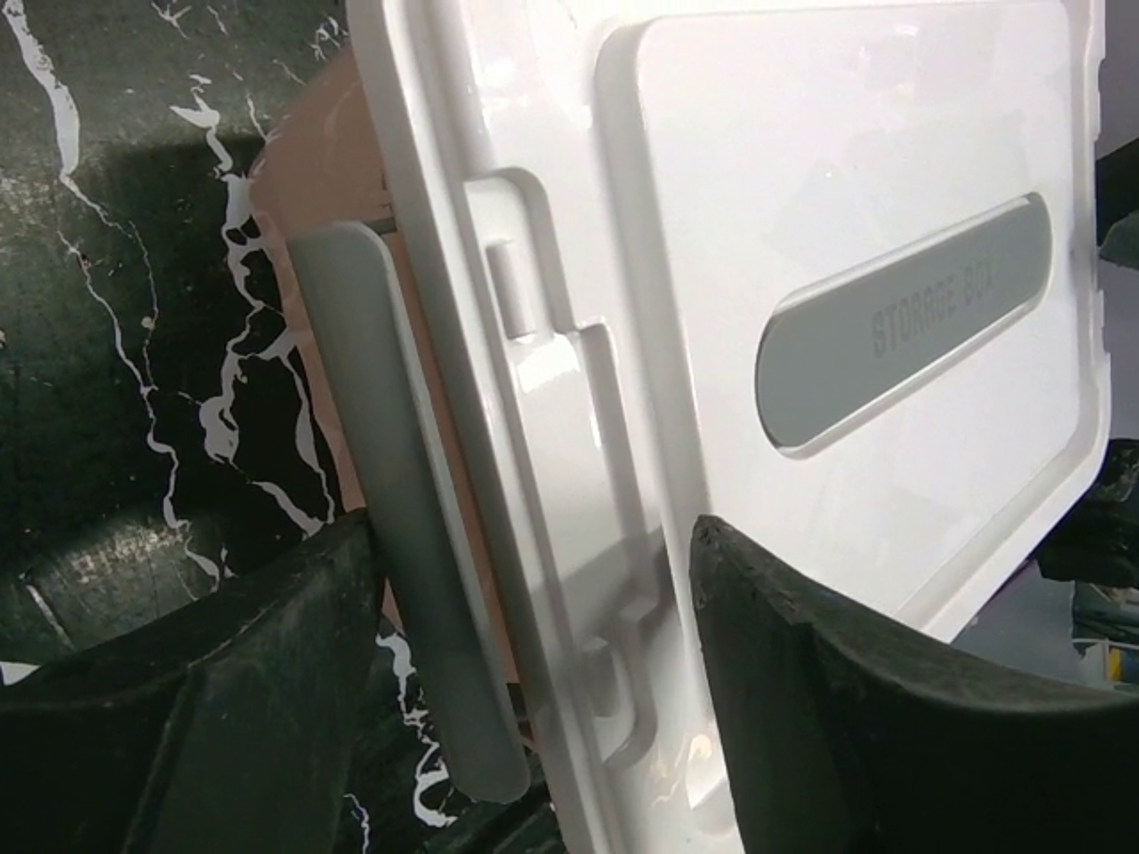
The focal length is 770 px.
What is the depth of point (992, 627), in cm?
64.8
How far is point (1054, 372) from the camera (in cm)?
25.9
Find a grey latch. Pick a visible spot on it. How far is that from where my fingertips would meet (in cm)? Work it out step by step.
Where the fingertips would meet: at (534, 526), depth ≈ 14.9 cm
Grey latch: at (403, 534), depth ≈ 12.8 cm
Forward = object depth − fingertip depth = 12.8 − 14.9 = -2.1 cm
Right of the fingertips ≈ -2.1 cm
Down from the fingertips ≈ -0.1 cm
Total distance = √(forward² + right² + down²) = √((-2.1)² + (-2.1)² + (-0.1)²) = 3.0 cm
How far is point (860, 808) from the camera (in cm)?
6.8
